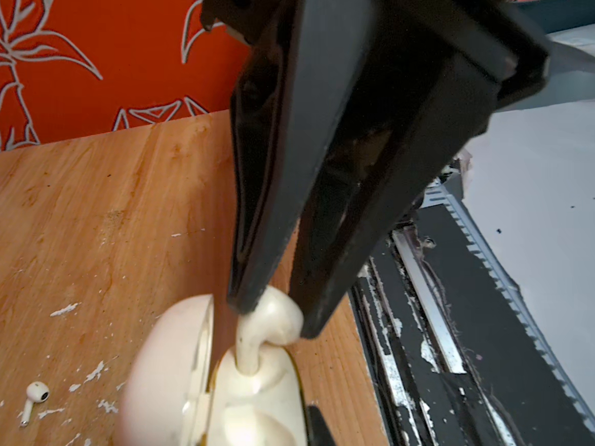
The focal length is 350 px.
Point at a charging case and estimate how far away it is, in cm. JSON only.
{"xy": [169, 431], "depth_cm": 6.6}
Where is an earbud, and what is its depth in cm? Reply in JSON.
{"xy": [38, 390], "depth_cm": 30.3}
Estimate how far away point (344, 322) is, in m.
0.300
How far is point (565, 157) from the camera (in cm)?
39.6
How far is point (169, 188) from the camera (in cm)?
48.3
